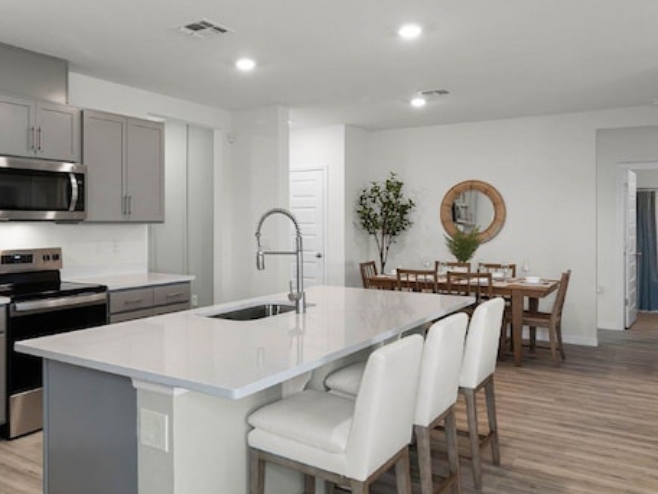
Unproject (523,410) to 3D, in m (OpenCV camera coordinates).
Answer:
(1.40, 1.18, 4.49)

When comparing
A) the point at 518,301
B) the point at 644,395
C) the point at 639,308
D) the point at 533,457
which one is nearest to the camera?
the point at 533,457

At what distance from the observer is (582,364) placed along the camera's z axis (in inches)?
238

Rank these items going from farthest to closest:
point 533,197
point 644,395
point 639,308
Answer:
point 639,308 > point 533,197 > point 644,395

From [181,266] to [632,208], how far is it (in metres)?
5.86

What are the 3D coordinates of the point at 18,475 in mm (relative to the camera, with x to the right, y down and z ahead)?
(-1659, 1222, 3104)

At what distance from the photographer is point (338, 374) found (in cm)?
287

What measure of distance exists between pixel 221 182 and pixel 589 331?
4428 millimetres

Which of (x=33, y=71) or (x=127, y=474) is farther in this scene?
(x=33, y=71)

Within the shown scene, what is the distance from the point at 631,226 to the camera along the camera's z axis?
8136 millimetres

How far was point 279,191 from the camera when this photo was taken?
6.17 metres

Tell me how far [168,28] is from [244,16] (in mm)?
526

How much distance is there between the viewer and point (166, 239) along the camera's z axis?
6.06 metres

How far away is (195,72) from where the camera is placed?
4.80 m

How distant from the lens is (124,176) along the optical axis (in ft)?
15.5

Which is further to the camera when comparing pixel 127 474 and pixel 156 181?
pixel 156 181

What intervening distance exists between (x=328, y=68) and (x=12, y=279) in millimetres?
2856

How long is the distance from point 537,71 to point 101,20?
133 inches

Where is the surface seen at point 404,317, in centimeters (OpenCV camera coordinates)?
(37, 34, 299)

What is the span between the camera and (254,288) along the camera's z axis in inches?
250

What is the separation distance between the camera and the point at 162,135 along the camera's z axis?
5.08 metres

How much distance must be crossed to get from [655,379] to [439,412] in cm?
374
